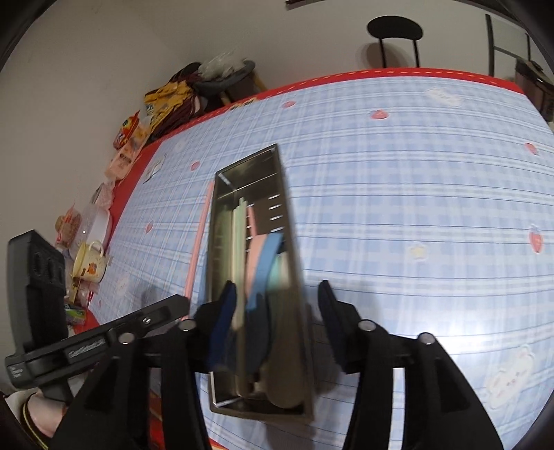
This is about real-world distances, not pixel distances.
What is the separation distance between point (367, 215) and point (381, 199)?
0.078 feet

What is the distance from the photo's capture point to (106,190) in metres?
0.607

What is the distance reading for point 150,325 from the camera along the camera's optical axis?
12.2 centimetres

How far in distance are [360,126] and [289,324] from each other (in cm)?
26.6

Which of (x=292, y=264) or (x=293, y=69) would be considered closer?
(x=292, y=264)

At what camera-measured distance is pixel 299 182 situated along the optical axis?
0.260 metres

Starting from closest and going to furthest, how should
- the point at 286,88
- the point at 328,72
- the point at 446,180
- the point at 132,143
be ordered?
the point at 446,180 < the point at 286,88 < the point at 132,143 < the point at 328,72

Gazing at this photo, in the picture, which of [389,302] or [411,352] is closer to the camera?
[411,352]

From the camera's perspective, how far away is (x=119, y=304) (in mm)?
337

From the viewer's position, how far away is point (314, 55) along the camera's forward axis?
82.2cm

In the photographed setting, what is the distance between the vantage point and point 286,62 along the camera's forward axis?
89.0 centimetres

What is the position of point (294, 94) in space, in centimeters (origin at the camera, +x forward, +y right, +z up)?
(37.5, 3.9, 28.1)

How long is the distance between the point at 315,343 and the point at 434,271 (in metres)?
0.124

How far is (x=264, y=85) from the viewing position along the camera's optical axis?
100.1 cm

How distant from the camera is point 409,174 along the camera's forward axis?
0.195m

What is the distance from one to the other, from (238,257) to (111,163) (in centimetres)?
80.0

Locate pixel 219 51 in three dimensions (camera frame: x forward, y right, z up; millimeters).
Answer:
(873, -328, 1031)

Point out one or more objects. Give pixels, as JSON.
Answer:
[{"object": "black chair", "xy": [394, 35]}]
